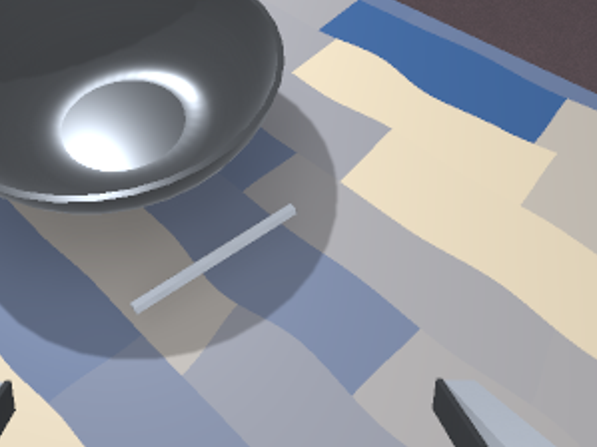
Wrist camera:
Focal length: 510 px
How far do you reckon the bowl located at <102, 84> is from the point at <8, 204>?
about 3.4 inches

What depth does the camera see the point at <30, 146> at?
about 9.4 inches

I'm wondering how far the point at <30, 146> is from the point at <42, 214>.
about 1.5 inches

